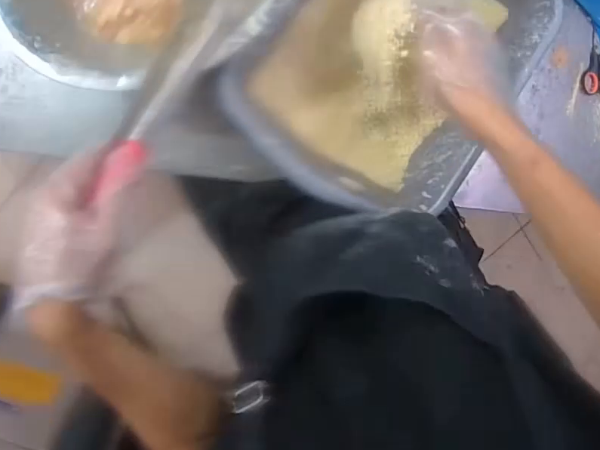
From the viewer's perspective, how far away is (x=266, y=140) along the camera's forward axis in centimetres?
44.4

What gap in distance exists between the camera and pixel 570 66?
53.3cm

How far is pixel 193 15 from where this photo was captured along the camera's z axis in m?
0.369

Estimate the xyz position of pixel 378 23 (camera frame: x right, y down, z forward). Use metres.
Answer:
(0.071, -0.184, 0.394)

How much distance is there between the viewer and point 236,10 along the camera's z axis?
1.124 feet

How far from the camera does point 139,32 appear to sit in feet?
1.559

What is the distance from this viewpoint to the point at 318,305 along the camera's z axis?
0.950 feet

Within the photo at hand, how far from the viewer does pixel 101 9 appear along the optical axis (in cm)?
46.1

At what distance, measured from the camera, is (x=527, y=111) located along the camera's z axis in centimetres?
54.7

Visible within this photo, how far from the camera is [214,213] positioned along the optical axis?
61.0 cm
